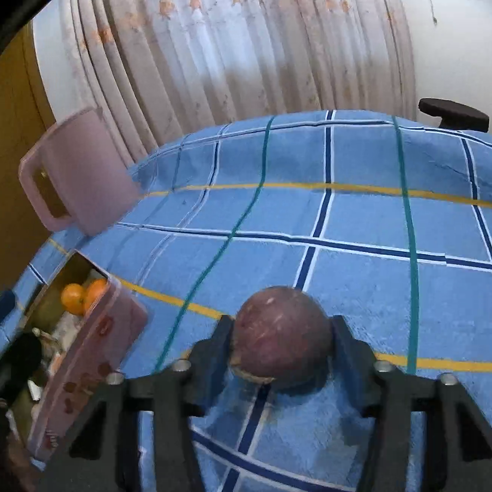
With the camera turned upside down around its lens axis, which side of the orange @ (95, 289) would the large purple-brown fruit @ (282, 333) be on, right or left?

left

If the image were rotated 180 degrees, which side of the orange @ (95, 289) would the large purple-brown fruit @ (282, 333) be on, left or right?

left

